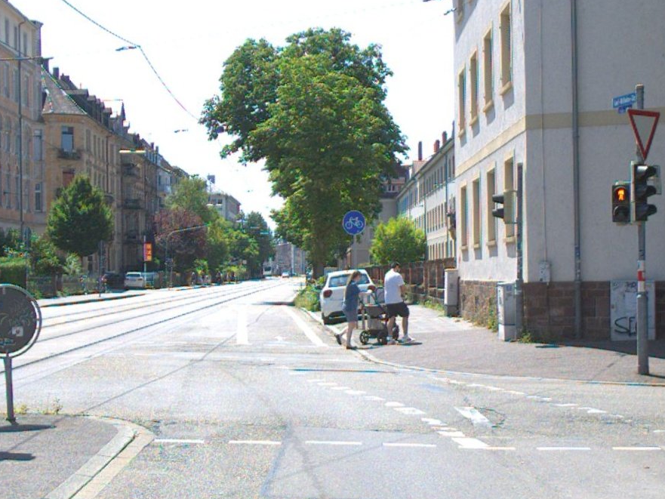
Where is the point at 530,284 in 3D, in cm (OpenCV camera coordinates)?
(378, 63, 2330)

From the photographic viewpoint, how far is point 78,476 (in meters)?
9.06

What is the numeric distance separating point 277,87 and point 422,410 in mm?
48889

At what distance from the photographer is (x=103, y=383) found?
16.5 meters

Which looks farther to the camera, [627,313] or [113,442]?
[627,313]

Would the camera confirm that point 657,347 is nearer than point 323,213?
Yes

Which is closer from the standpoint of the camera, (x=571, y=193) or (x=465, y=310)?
(x=571, y=193)

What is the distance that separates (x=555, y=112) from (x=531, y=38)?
4.71 ft

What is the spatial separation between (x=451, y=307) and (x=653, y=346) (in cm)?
1386

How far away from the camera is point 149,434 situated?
11393 mm

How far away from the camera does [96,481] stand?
8931mm

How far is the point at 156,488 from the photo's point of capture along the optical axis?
8626 mm

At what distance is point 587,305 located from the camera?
2297cm

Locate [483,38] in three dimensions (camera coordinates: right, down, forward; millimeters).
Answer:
(3561, -4736, 28848)

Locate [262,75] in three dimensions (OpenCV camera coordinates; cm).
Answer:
(-366, -857, 6341)

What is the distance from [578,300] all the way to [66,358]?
9514 millimetres

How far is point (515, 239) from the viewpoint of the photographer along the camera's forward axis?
2471 cm

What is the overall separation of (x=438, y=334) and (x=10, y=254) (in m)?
44.5

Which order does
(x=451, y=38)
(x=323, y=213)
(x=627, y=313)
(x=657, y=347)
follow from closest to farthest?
(x=657, y=347), (x=627, y=313), (x=451, y=38), (x=323, y=213)

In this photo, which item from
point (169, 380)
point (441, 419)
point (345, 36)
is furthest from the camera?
point (345, 36)

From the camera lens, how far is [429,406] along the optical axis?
13746 millimetres

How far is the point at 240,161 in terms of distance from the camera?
65990mm

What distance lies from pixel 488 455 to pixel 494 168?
58.2ft
